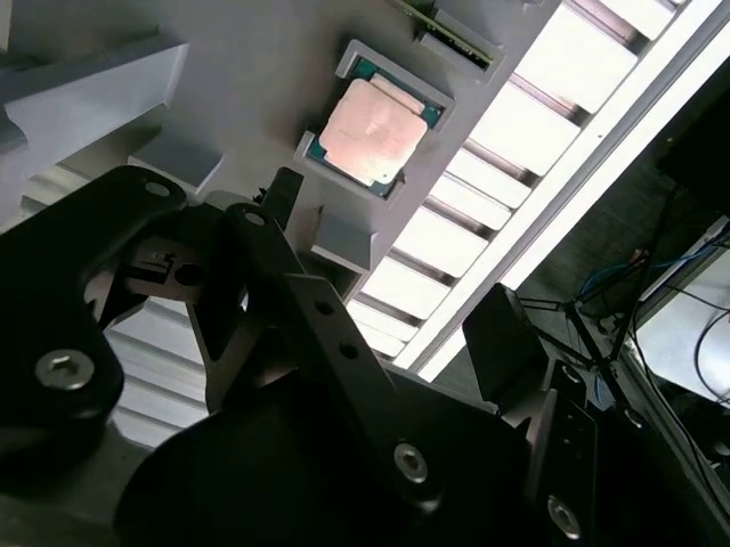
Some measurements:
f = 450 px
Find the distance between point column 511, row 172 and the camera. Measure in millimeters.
253

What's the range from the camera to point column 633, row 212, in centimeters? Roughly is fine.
117

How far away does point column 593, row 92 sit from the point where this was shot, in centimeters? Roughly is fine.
23

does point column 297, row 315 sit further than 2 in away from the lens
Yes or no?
Yes.

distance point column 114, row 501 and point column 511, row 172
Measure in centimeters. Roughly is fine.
24

